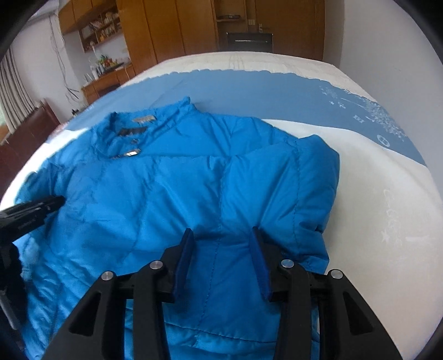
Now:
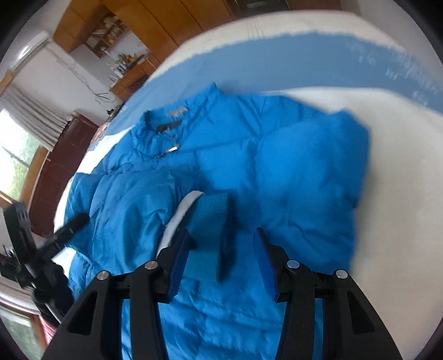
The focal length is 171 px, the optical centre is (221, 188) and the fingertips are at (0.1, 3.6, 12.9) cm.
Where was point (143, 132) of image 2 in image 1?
[105, 131]
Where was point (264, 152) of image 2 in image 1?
[233, 170]
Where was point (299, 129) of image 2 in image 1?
[271, 151]
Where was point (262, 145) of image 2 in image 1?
[230, 165]
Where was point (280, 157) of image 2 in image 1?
[250, 176]
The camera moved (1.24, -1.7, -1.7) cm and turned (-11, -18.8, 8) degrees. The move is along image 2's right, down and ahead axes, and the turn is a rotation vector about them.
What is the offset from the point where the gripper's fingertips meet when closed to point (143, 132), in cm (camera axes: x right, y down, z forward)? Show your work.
Match in image 1: (105, 131)
Lens distortion: too large to triangulate
Estimated depth ≈ 26.6 cm
Right of the camera ≈ -13.8 cm
Down from the camera ≈ -9.8 cm
Offset = (right, down, depth) - fingertips = (-13.8, -9.8, 26.6) - (0.1, 3.6, 12.9) = (-13.9, -13.4, 13.7) cm
Between the fingers? no
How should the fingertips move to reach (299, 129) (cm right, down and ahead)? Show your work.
Match in image 1: (271, 151)
Lens distortion: too large to triangulate
Estimated depth ≈ 12.2 cm
Right of the camera ≈ 6.3 cm
Down from the camera ≈ -4.7 cm
Offset = (right, down, depth) - fingertips = (6.3, -4.7, 12.2) - (0.1, 3.6, 12.9) = (6.2, -8.3, -0.7) cm
Between the fingers? no
